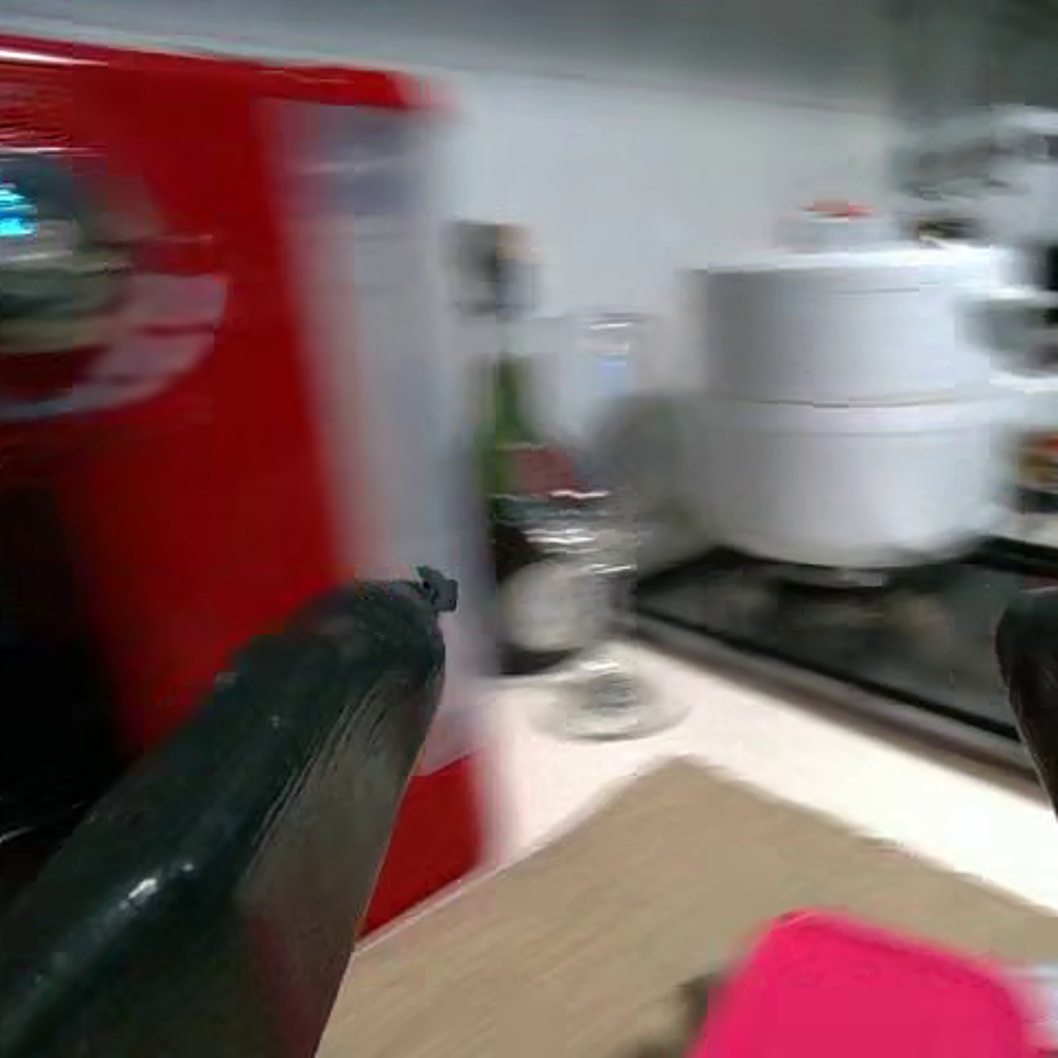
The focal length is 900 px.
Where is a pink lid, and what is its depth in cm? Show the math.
Pixel: (829, 986)
Edges: (728, 985), (1008, 985)
Apparent span = 1008 − 728 = 280 px
Actual span ≈ 5.8 cm
Depth = focal length × actual span / apparent span = 900 × 5.8 / 280 = 18.6 cm
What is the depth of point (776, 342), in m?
0.47
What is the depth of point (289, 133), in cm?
22.1
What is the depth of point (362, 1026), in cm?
26.4
